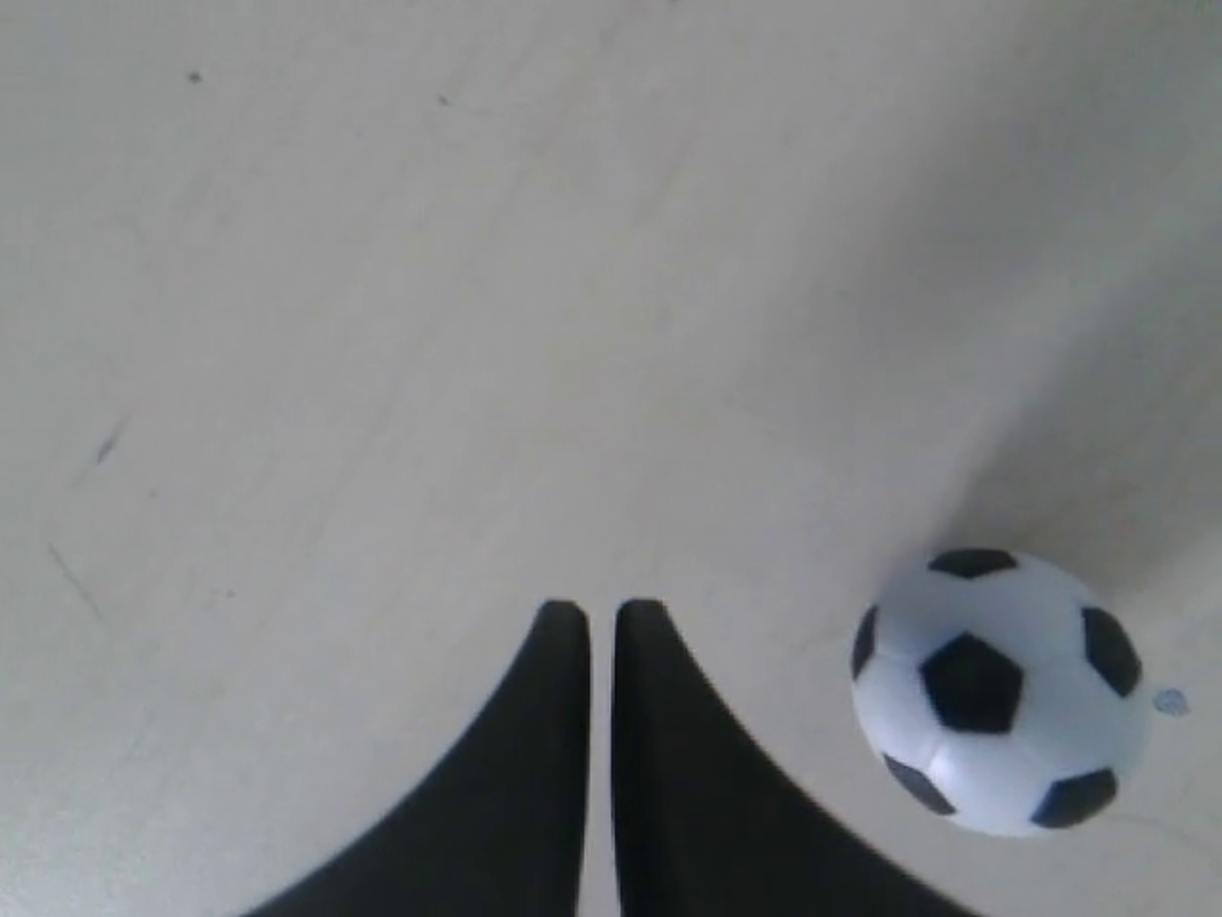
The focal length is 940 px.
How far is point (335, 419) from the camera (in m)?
0.15
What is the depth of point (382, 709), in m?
0.16
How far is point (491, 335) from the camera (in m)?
0.14
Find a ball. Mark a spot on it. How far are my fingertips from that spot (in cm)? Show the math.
Where the fingertips would meet: at (604, 668), depth ~ 12.0 cm
Ball: at (993, 694), depth ~ 11.0 cm
Forward = object depth - fingertip depth = 11.0 - 12.0 = -1.0 cm
Right of the fingertips ~ 4.5 cm
Down from the fingertips ~ 0.0 cm
Distance = sqrt(forward**2 + right**2 + down**2) = sqrt((-1.0)**2 + 4.5**2 + 0.0**2) = 4.6 cm
